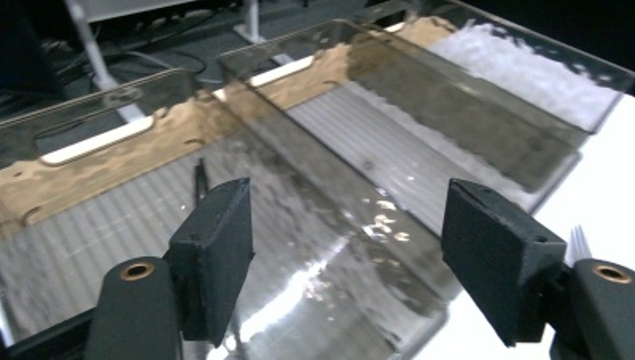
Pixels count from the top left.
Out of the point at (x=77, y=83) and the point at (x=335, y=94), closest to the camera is the point at (x=335, y=94).
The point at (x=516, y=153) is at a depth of 11.5 inches.
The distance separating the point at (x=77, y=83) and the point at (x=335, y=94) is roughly 60.6 inches.
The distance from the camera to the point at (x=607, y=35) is 23.2 inches.
